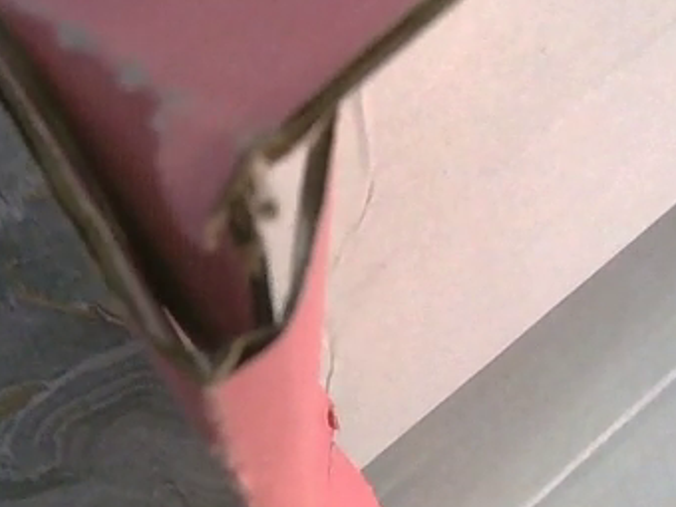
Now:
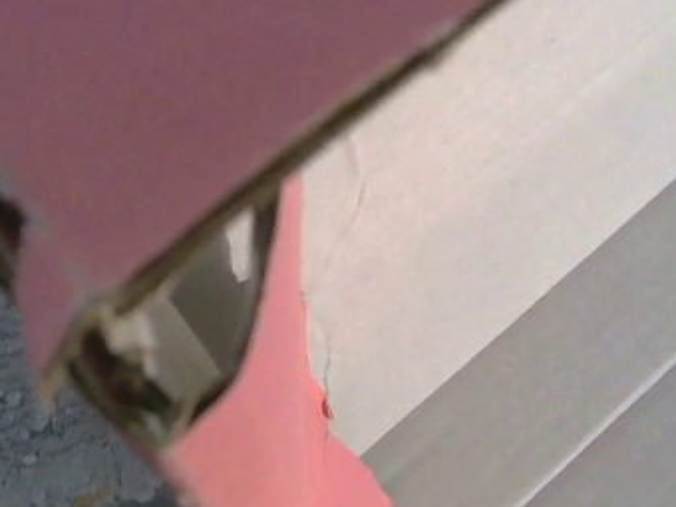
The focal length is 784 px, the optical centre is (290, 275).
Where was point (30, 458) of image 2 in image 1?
out of view
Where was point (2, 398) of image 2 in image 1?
out of view
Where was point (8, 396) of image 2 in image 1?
out of view
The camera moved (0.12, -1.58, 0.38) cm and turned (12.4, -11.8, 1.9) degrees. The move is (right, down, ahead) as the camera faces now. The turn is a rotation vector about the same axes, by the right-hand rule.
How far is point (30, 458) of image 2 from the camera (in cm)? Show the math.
In image 1: out of view, so can't triangulate
Estimated depth ≈ 16.1 cm
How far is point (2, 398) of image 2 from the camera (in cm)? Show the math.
In image 1: out of view, so can't triangulate
Estimated depth ≈ 16.5 cm
